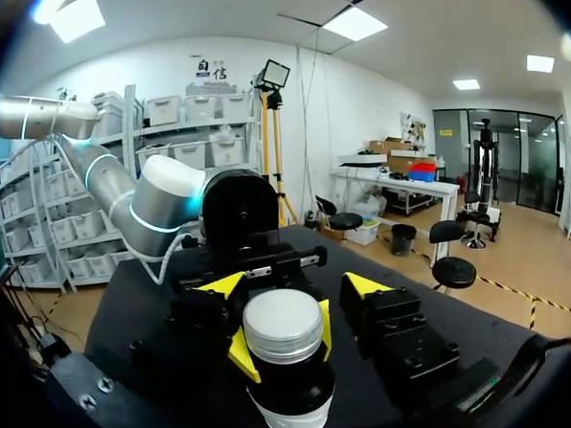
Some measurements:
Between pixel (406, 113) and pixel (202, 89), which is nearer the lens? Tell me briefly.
Pretty sure it's pixel (202, 89).

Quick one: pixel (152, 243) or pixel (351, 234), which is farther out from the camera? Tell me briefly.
Looks like pixel (351, 234).

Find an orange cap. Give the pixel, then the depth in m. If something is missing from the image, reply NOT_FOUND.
NOT_FOUND

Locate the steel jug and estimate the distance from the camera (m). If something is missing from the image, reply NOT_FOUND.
NOT_FOUND

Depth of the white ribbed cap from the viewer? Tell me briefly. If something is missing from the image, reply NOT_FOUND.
Roughly 0.08 meters.

